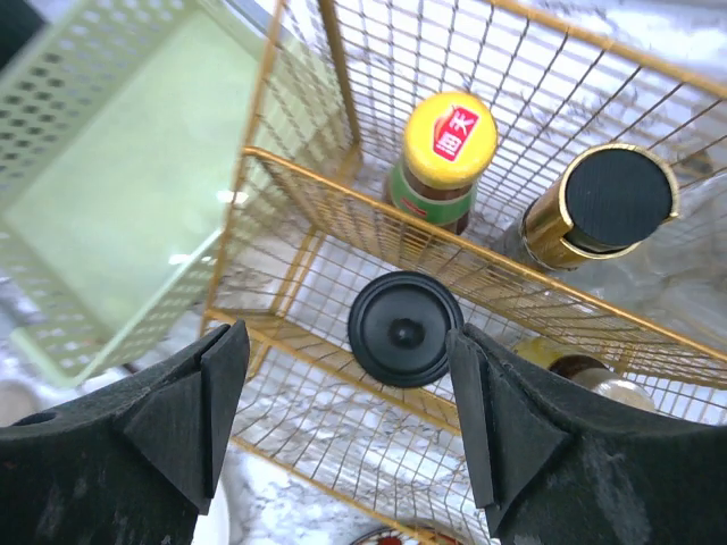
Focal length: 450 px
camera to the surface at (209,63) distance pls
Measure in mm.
About 404 mm
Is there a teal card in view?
No
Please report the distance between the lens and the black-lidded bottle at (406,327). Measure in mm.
About 196 mm
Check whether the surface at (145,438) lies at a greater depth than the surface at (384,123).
No
